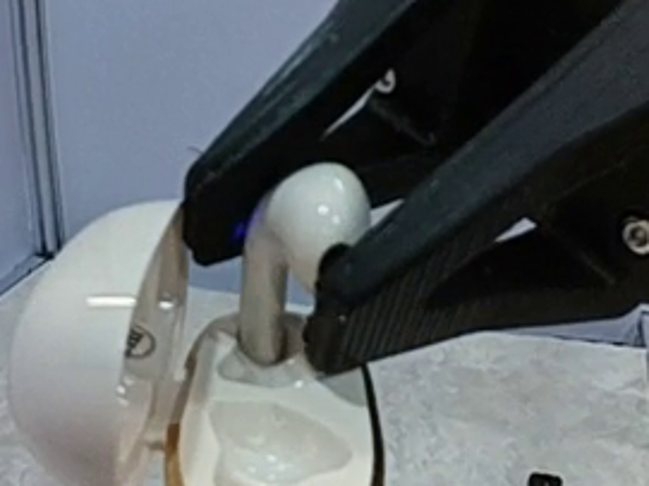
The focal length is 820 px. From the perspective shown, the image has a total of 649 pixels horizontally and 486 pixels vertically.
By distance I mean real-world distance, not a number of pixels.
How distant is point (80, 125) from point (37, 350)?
0.94 m

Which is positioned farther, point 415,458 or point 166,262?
point 415,458

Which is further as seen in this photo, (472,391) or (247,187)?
(472,391)

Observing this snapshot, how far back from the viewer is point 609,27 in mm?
104

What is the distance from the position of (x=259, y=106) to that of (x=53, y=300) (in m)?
0.04

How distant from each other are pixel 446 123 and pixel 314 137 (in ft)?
0.15

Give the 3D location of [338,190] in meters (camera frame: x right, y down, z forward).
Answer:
(0.002, -0.007, 0.104)

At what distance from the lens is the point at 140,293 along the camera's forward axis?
0.09 m

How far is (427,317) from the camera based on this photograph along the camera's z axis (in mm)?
107

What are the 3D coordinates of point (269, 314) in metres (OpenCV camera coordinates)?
(-0.006, 0.008, 0.095)

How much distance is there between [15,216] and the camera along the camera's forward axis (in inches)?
37.90

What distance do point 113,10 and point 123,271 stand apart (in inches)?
34.33

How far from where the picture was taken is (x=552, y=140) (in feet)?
0.32

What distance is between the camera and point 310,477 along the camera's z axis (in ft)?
0.26

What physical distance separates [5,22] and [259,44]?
310 mm

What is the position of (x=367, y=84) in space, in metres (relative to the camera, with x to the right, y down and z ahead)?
(0.006, -0.022, 0.112)

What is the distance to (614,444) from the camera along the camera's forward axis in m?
0.67

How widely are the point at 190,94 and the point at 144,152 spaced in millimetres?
98

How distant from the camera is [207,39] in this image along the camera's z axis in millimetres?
869

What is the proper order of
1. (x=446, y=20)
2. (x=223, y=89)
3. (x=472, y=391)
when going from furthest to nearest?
1. (x=223, y=89)
2. (x=472, y=391)
3. (x=446, y=20)

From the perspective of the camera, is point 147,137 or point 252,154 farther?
point 147,137

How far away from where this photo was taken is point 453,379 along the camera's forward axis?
2.514 ft

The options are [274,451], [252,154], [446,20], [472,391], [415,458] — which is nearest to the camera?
[274,451]
